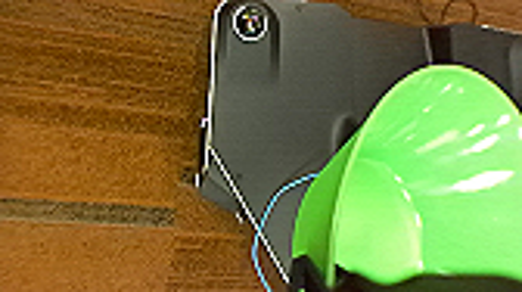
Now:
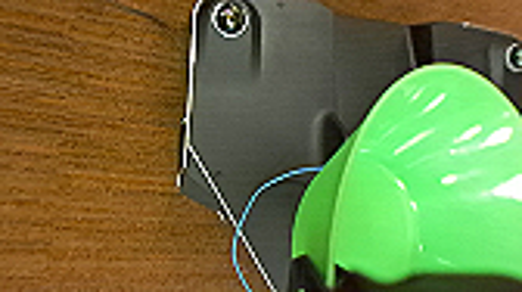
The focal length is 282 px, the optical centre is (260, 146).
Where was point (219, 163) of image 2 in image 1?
[239, 166]
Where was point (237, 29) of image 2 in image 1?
[256, 33]
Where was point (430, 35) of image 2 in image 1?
[449, 38]
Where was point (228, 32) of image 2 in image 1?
[247, 35]
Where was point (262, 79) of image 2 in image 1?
[281, 82]
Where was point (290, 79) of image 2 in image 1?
[309, 82]
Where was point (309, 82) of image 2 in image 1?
[328, 85]
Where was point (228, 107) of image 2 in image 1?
[248, 110]
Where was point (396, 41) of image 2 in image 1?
[414, 44]
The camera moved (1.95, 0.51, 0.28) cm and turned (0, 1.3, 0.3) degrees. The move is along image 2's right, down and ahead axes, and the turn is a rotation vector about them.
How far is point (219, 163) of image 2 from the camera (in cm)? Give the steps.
Same point in image 1: (239, 166)
Lens distortion: small
With the camera's turn undone = (239, 166) rotated by (0, -1.3, -0.3) degrees = (233, 166)
Disparity in x = 233 − 219 = 14 px
Pixels from centre = 233 − 260 = -27 px
Depth = (focal length × move right − pixels from centre × move ahead) / disparity = (282 × 1.95 − (-27) × 0.28) / 14 = (549.9 − (-7.56)) / 14 = 557.46 / 14 = 39.8 cm
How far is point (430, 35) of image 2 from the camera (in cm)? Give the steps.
Same point in image 1: (449, 38)
Lens distortion: small
With the camera's turn undone = (449, 38) rotated by (0, -1.3, -0.3) degrees = (439, 39)
Disparity in x = 439 − 430 = 9 px, too small to triangulate
Estimated depth ≈ 52.1 cm
